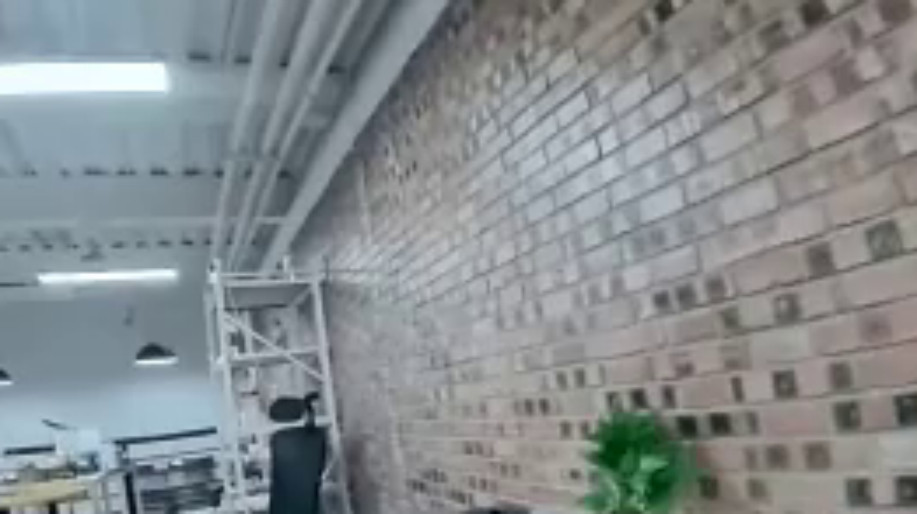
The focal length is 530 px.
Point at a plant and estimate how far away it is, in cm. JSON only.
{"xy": [631, 463], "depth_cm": 90.8}
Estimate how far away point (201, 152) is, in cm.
346.9
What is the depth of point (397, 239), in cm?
209.1
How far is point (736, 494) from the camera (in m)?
0.855
